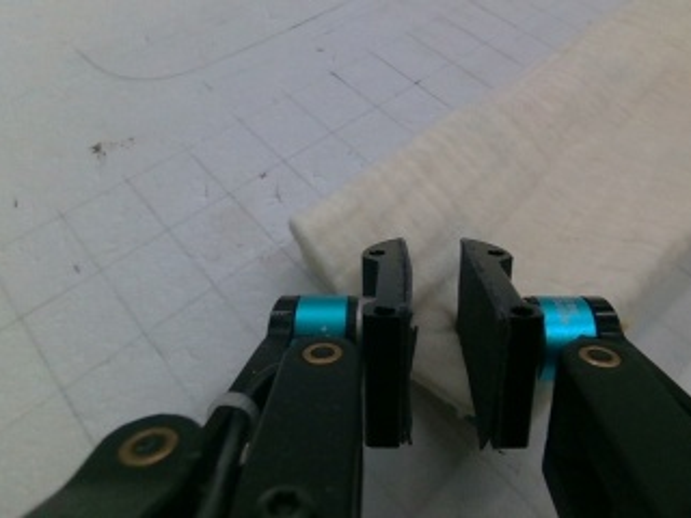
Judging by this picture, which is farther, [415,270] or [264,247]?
[264,247]

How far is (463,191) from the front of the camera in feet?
0.417

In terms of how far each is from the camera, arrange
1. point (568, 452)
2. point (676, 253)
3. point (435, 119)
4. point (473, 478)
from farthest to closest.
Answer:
point (435, 119), point (676, 253), point (473, 478), point (568, 452)

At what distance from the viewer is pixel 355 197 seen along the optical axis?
0.122 m

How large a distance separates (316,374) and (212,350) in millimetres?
58

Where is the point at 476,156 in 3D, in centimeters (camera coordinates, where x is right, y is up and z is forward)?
(3.9, 3.1, 13.7)

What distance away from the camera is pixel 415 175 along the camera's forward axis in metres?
0.130

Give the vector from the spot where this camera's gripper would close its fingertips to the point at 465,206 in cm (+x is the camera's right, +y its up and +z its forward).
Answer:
(1.3, 2.2, 1.1)

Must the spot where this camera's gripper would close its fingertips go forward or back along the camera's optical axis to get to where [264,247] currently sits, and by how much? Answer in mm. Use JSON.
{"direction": "forward", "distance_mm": 19}

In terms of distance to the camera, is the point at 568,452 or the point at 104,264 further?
the point at 104,264

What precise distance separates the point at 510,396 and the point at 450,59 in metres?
0.144

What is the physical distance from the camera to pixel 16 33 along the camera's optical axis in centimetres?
18.7

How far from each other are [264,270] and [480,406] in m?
0.068

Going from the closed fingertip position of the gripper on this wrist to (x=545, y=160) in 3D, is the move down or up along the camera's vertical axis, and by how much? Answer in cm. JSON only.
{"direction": "up", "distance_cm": 3.8}

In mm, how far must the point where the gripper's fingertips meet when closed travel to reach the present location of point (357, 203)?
29

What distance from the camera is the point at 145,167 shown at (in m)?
0.149

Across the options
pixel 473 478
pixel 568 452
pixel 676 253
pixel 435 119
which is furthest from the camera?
pixel 435 119

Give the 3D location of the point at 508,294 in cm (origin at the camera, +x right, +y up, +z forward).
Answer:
(2.8, -0.6, 7.8)

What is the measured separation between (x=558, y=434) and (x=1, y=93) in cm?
19.6

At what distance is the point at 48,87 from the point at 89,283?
86 millimetres

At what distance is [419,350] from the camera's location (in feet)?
0.312

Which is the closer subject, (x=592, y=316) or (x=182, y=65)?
(x=592, y=316)

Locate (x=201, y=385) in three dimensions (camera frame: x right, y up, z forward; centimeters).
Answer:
(-3.3, -2.9, 11.1)

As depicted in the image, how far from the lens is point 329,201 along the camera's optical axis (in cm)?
12.0

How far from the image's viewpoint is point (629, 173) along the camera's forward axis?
0.137 meters

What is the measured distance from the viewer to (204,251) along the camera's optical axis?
13.1 centimetres

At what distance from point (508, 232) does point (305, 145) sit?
7.1cm
